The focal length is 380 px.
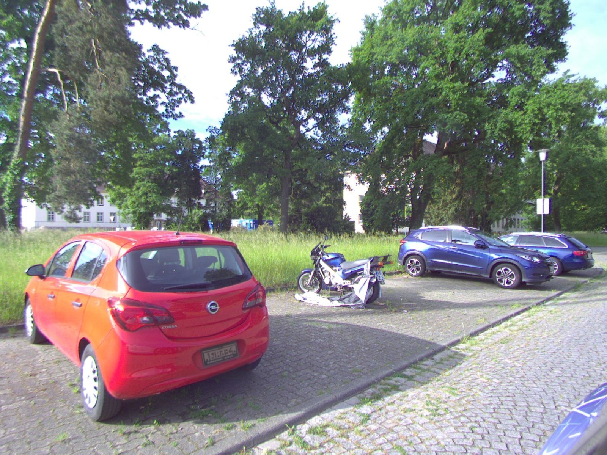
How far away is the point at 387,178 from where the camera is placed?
33.5 metres

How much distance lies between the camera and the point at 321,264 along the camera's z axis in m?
8.24

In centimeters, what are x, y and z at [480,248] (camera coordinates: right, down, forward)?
(495, 56, 1085)

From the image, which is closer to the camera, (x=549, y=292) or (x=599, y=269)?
(x=549, y=292)

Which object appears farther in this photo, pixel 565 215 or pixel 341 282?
pixel 565 215

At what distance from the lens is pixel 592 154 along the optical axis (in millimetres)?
53114

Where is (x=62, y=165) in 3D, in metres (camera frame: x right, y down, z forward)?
(-12.11, -2.97, 18.21)

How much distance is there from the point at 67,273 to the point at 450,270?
33.7 feet

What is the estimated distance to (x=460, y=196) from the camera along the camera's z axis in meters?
48.4

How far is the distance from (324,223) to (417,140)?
12899mm

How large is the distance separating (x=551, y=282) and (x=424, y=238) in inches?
146

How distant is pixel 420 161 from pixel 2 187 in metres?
30.2

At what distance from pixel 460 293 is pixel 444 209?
4399 centimetres

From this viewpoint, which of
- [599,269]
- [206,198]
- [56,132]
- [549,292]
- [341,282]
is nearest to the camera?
[341,282]

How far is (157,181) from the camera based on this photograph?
158ft

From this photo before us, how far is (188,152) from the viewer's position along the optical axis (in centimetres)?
5035

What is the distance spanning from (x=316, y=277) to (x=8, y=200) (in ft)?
66.6

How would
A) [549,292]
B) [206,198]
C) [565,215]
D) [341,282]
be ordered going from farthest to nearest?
[565,215] > [206,198] > [549,292] > [341,282]

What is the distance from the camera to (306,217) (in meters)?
37.1

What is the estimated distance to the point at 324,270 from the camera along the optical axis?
814 cm

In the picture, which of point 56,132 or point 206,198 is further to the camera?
point 206,198

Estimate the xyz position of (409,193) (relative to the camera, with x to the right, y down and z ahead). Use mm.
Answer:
(9103, -2852, 32906)

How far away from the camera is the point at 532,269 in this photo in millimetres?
9983
